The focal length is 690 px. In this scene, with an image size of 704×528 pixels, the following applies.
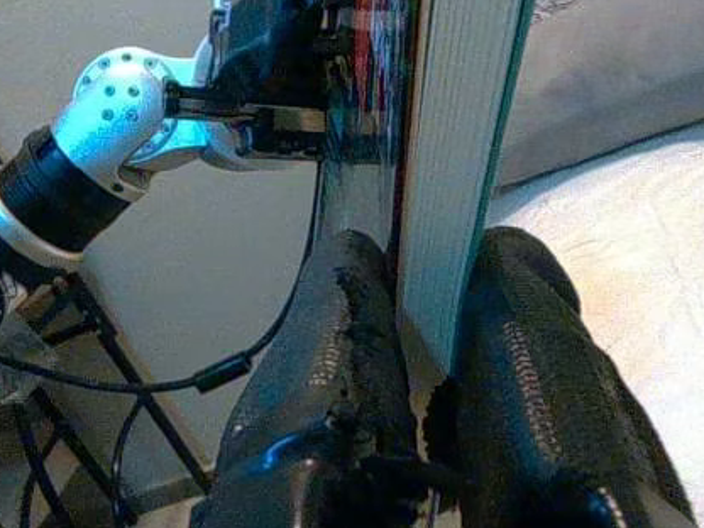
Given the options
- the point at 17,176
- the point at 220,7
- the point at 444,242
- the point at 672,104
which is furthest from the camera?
the point at 672,104

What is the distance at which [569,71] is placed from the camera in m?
0.709

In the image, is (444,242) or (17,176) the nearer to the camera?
(444,242)

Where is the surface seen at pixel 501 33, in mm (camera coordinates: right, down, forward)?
(14, -22, 62)

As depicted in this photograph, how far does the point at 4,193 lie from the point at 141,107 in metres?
0.089

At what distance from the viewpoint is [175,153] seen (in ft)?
1.027

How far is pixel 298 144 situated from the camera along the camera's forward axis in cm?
25.0

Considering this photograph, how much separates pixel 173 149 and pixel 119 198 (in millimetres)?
46

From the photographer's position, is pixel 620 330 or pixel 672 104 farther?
pixel 672 104

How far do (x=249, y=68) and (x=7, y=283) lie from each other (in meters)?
0.205

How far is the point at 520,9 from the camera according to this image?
0.201 ft

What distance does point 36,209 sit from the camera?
1.085ft

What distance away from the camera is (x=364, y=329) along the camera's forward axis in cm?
7.0

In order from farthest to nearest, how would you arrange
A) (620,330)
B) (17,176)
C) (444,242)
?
(620,330)
(17,176)
(444,242)

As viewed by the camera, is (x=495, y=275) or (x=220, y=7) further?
(x=220, y=7)

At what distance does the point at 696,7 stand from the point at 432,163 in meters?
0.723

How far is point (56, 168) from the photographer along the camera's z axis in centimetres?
32.4

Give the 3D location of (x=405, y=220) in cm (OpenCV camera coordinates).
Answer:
(0.6, -0.5, 7.4)

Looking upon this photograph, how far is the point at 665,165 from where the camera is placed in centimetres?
68.0

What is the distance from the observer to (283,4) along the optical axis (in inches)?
7.88

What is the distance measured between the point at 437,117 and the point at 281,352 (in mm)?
28

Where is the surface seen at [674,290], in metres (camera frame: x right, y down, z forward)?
(0.242, 0.019, 0.509)

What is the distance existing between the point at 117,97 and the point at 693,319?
399 mm
